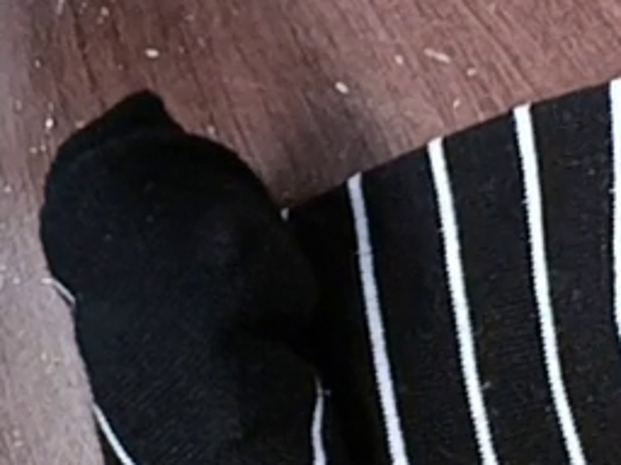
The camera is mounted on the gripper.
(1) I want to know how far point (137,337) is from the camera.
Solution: 9.1 cm
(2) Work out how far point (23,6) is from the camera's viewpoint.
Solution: 15.2 cm
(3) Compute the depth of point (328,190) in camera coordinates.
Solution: 11.9 cm
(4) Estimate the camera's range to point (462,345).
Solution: 10.0 cm
